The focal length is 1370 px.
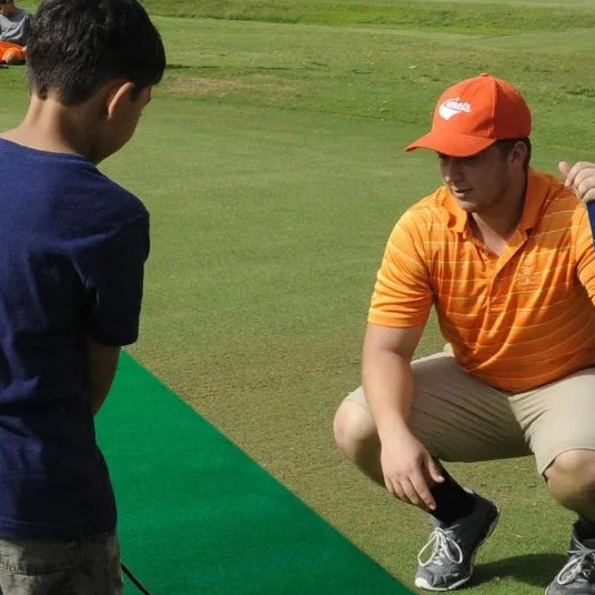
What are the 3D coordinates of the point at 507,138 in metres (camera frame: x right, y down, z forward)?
(0.61, -0.46, 4.05)

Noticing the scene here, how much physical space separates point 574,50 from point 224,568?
2052cm

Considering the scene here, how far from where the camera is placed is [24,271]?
2.45m

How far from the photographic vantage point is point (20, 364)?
2.51 metres

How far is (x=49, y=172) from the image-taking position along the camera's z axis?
2472mm

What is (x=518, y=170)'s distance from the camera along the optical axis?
4183 mm

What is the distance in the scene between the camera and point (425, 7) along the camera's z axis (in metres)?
47.2

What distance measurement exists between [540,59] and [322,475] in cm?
1748

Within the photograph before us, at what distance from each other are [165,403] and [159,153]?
6.70 meters

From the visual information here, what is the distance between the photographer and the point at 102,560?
8.72 ft

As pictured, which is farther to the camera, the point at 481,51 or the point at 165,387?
the point at 481,51

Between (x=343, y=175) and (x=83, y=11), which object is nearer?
(x=83, y=11)

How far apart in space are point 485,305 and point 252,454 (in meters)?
1.51

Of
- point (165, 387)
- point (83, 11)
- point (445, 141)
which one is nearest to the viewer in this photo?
point (83, 11)

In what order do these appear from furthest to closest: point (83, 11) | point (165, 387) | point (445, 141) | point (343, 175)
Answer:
point (343, 175)
point (165, 387)
point (445, 141)
point (83, 11)

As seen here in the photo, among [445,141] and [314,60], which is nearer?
[445,141]

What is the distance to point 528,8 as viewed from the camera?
141ft

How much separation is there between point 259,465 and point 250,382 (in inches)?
45.1

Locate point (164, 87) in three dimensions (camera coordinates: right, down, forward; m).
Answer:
(-1.68, -2.66, 17.56)

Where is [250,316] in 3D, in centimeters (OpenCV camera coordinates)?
(-26, 11, 747)

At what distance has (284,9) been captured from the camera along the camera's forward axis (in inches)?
1801

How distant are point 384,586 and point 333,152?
8.88 m

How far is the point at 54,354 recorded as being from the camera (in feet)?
8.32
